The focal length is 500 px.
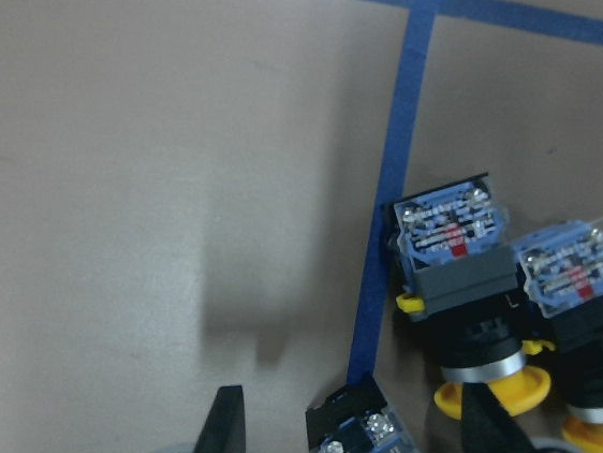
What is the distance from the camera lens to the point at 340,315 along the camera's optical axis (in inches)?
7.47

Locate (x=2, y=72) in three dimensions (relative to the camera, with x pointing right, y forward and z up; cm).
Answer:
(-10.9, 18.4, 5.6)

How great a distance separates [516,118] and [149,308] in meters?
0.157

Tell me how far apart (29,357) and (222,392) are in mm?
87

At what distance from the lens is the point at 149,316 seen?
18.7 centimetres

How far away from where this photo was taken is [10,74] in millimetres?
184

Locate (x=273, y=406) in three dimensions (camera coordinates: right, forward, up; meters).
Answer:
(-0.011, 0.190, -0.069)

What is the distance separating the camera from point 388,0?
18.7 cm

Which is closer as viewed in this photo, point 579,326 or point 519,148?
point 579,326

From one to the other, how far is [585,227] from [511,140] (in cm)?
4.5

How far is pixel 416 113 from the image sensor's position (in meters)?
0.189

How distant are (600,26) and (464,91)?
60 mm

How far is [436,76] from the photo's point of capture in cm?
18.8

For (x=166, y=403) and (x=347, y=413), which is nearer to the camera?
(x=347, y=413)

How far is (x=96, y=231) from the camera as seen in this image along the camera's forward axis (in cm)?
18.6

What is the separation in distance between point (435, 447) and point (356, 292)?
68 millimetres

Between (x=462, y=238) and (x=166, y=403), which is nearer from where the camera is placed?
(x=462, y=238)

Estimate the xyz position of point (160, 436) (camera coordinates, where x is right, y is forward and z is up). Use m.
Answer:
(-0.053, 0.188, -0.079)

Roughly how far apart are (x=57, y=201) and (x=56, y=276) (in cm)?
2.8

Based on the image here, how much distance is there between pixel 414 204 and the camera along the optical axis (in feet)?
0.530

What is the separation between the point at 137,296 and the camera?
0.187 m
